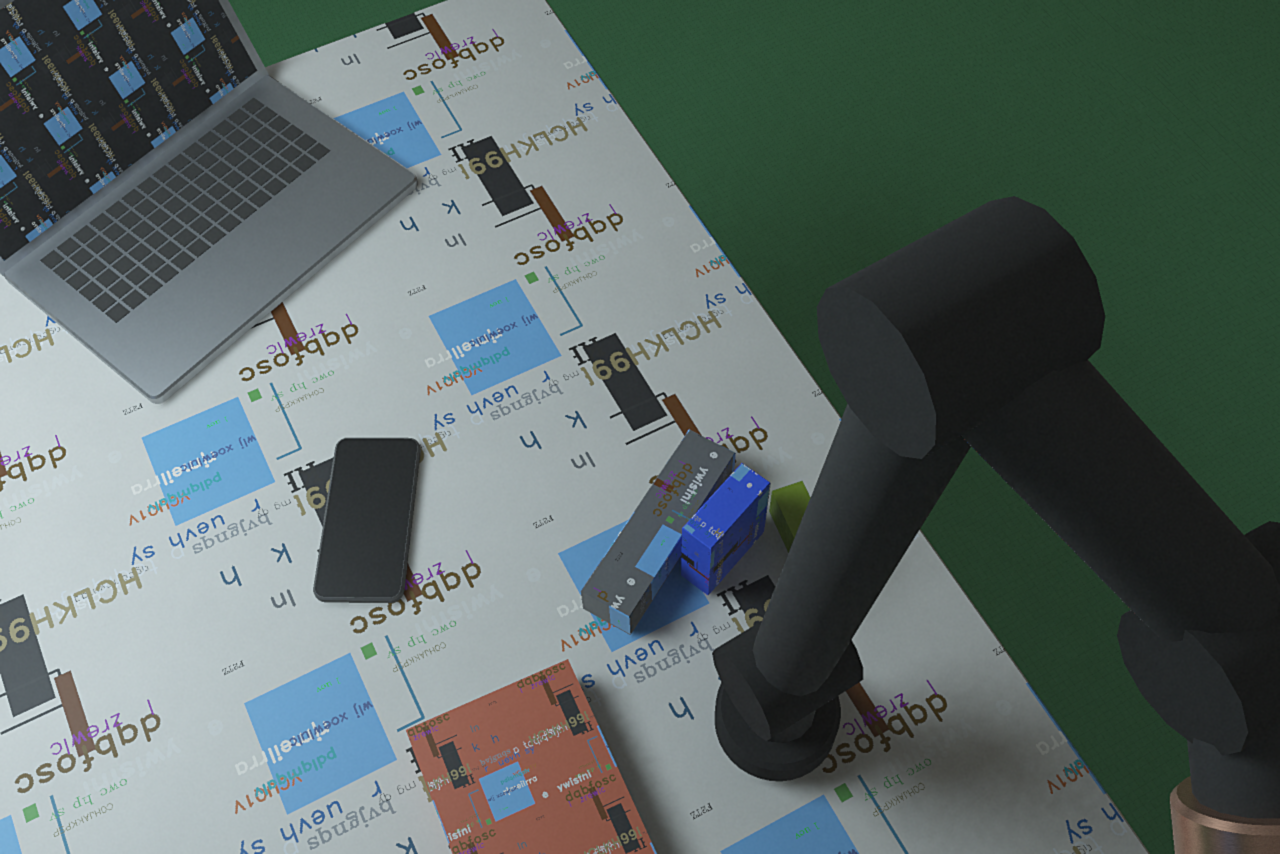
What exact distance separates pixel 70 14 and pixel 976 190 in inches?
64.21

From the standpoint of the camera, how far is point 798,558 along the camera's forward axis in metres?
0.700

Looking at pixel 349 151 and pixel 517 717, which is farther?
pixel 349 151

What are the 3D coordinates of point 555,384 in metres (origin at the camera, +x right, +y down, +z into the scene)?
(-0.074, -0.037, 1.173)

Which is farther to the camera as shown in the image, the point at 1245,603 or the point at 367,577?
the point at 367,577

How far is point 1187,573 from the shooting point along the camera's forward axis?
522mm

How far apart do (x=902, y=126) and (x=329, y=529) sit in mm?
1685

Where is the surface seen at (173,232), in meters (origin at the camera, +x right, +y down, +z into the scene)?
(-0.436, -0.182, 1.250)

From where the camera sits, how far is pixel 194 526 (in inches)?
43.62

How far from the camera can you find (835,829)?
0.973 metres

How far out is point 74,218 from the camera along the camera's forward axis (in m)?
1.261

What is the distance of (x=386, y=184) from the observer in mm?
1277

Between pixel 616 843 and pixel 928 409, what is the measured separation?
0.576 metres

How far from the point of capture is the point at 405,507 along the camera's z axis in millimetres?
1104

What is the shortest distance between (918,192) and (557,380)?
1.393m

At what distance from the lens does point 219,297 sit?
1212 mm
